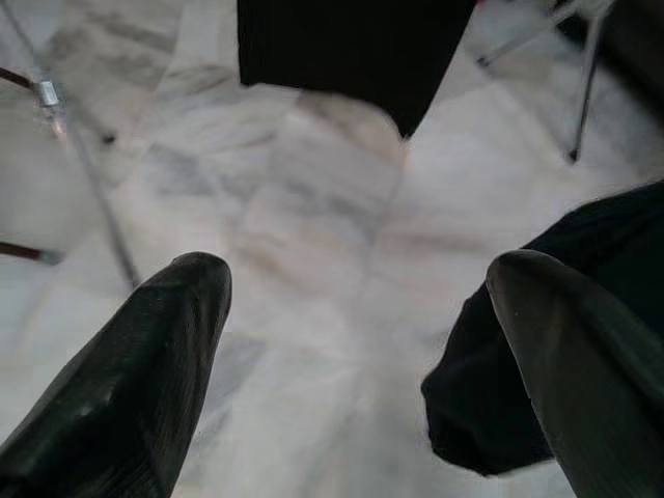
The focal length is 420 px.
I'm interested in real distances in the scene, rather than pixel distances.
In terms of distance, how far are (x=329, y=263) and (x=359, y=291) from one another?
0.08 meters

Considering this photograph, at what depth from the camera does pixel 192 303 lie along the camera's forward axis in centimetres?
7.3

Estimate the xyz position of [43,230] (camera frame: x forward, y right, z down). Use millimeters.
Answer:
(818, -581, -34)

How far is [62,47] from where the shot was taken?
1.04 meters

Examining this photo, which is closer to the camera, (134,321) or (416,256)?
(134,321)

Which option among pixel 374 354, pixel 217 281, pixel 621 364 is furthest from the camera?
pixel 374 354

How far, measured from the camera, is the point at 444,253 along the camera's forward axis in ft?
2.95

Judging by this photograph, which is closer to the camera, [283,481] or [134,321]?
[134,321]

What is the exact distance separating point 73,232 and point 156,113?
340 mm

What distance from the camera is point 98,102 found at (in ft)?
3.18

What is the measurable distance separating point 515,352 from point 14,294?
930 mm

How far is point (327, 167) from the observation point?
3.182ft

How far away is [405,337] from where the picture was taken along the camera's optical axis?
0.81m

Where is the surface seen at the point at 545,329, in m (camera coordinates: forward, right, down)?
(0.079, 0.039, 0.015)

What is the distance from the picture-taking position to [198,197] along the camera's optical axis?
2.897 ft

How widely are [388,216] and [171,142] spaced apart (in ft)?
1.70

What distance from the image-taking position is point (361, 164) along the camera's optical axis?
990mm

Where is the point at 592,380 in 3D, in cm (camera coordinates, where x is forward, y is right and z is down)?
(6.5, 4.0, 2.1)

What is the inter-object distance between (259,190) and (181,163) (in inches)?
7.31

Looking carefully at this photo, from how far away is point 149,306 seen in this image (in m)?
0.07

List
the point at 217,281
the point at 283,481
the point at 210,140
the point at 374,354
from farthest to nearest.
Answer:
the point at 210,140, the point at 374,354, the point at 283,481, the point at 217,281

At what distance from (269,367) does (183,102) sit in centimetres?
67.5
